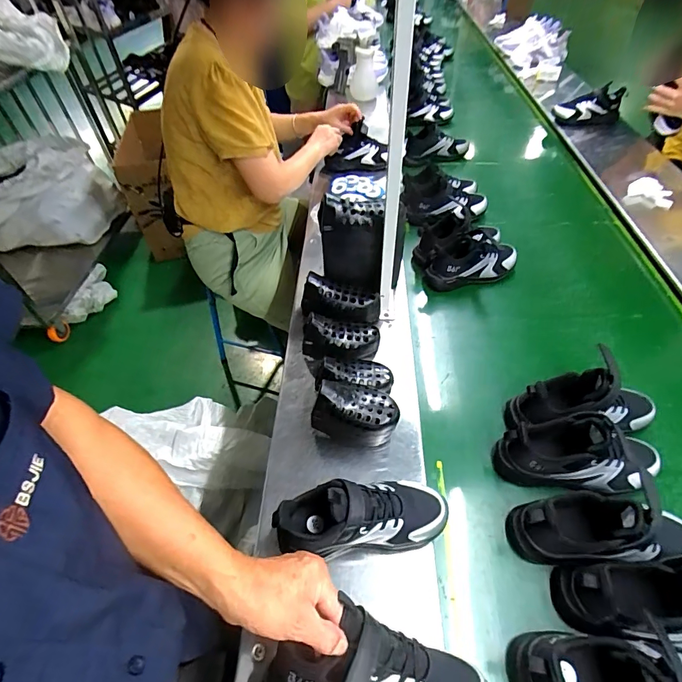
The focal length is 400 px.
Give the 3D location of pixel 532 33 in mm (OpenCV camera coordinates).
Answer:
(790, -1269, 1651)

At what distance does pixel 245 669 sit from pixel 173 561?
0.217 m

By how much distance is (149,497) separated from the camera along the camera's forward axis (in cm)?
35.2

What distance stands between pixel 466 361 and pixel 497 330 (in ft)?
0.374

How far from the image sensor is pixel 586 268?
94.2cm

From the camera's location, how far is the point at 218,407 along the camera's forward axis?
1347 millimetres

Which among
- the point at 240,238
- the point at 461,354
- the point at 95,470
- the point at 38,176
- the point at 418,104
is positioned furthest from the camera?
the point at 38,176

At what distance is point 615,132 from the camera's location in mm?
1254

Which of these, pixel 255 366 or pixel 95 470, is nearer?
pixel 95 470

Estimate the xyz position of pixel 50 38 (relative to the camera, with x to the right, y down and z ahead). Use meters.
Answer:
(-1.180, -1.228, 1.628)

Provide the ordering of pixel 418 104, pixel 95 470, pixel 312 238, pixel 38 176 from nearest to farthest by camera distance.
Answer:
1. pixel 95 470
2. pixel 312 238
3. pixel 418 104
4. pixel 38 176

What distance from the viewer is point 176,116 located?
2.967ft

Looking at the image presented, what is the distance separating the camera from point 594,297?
868 millimetres

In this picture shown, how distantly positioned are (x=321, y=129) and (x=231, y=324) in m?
1.015

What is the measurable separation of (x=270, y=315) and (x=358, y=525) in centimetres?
79.0

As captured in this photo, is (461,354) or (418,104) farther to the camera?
(418,104)

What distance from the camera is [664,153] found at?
132.3 centimetres

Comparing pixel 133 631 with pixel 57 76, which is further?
pixel 57 76

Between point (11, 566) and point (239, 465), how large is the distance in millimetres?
1015

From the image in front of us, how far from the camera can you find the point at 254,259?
115.3 cm

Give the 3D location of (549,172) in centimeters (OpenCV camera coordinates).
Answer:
(63.6, -51.6, 122.3)

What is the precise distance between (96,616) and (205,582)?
10.9cm

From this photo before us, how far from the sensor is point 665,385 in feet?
2.319
